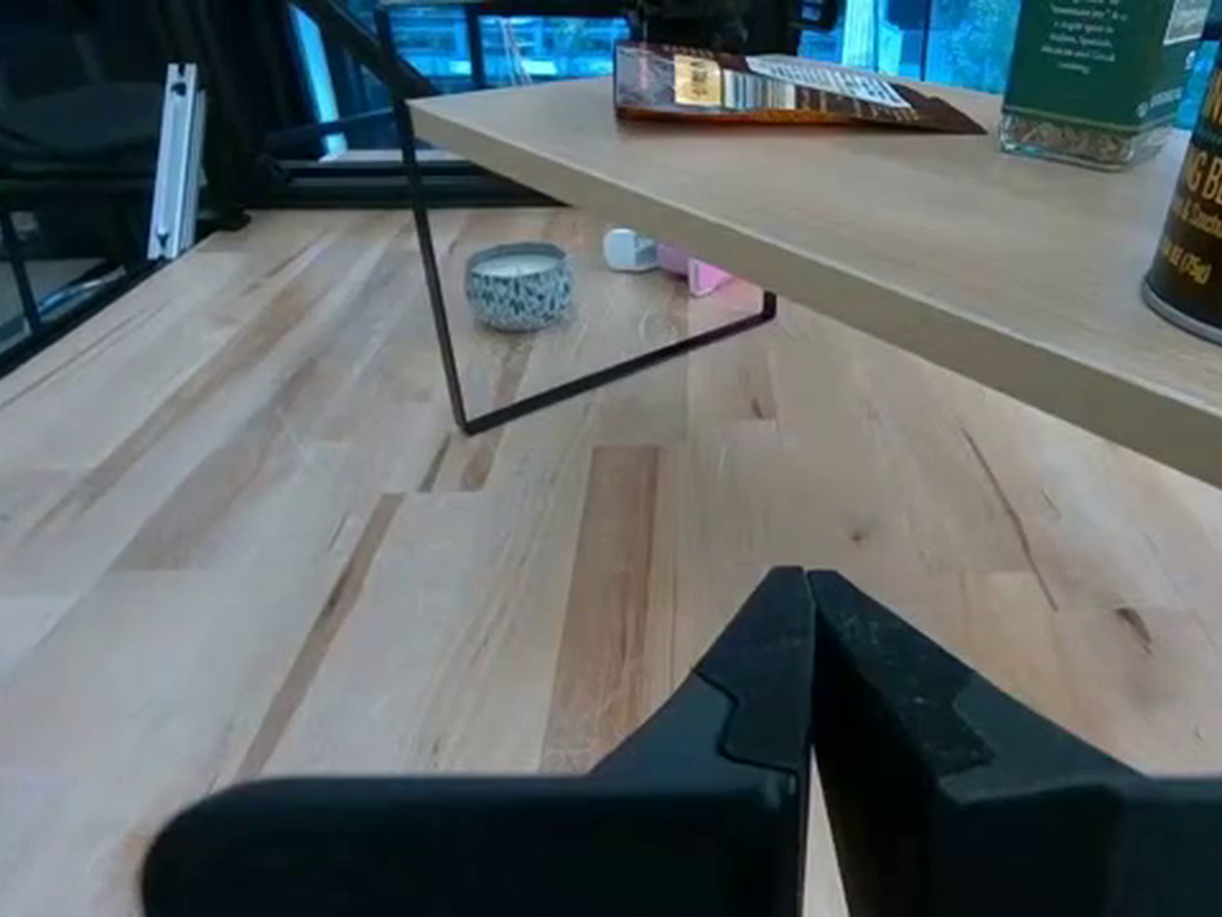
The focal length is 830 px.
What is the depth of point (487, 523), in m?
0.336
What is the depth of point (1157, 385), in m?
0.139
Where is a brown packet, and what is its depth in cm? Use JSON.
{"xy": [678, 85], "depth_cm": 28.9}
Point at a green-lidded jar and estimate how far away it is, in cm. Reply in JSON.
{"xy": [1103, 62], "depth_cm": 23.4}
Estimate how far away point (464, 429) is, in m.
0.392
